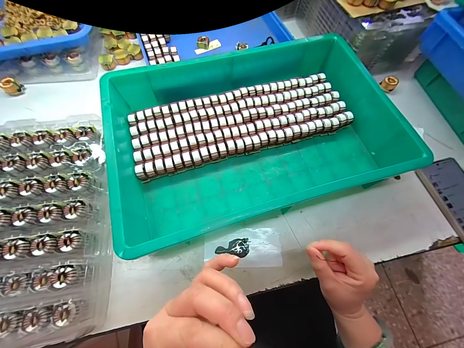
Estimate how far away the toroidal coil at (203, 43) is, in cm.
45.1
